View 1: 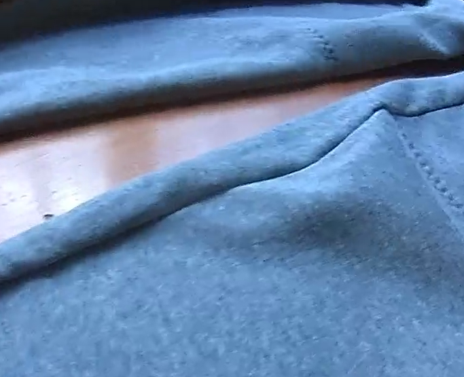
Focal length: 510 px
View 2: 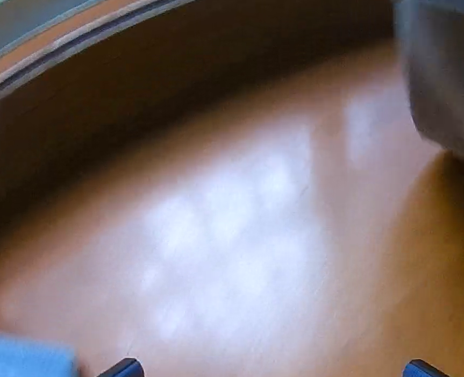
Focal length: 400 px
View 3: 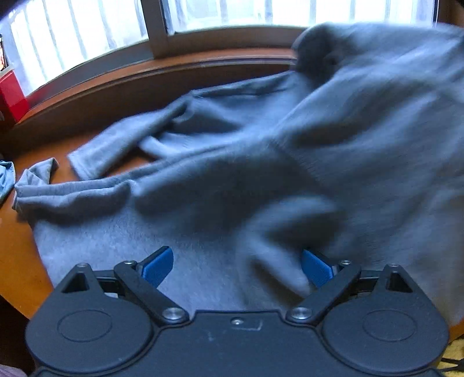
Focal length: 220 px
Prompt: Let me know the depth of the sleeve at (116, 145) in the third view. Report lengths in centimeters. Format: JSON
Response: {"result_cm": 28}

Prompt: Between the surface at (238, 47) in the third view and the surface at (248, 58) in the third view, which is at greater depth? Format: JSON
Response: {"result": "surface at (238, 47) in the third view"}

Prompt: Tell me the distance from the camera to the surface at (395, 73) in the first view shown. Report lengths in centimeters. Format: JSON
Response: {"result_cm": 32}

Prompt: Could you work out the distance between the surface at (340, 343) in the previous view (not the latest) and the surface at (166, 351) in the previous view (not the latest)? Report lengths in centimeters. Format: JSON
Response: {"result_cm": 8}

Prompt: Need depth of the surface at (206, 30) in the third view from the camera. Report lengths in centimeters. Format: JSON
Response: {"result_cm": 36}

